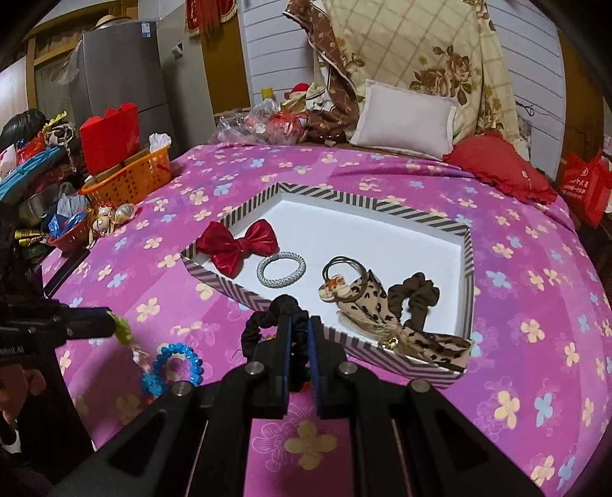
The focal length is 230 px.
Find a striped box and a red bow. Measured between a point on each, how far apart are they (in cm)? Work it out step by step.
Striped box: at (383, 208), depth: about 32.3 cm
Red bow: at (237, 247), depth: about 29.6 cm
Gap across the image: about 21.2 cm
Depth gap = 32.3 - 29.6 = 2.7 cm
Straight-line distance = sqrt(gap across the image^2 + depth gap^2) = sqrt(21.2^2 + 2.7^2) = 21.4 cm
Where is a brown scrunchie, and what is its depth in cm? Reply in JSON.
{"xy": [415, 296], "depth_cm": 19.5}
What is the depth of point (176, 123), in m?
1.460
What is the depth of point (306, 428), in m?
0.147
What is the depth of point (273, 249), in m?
0.299
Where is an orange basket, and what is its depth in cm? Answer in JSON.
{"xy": [130, 180], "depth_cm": 51.5}
